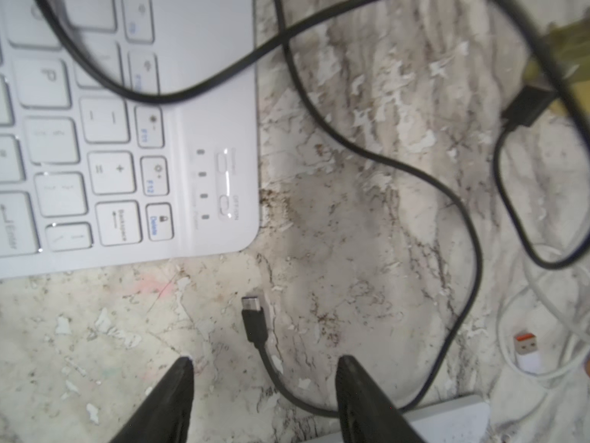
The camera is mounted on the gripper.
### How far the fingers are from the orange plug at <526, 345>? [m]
0.226 metres.

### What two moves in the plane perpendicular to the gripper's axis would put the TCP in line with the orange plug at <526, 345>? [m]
Right by 0.201 metres; down by 0.072 metres.

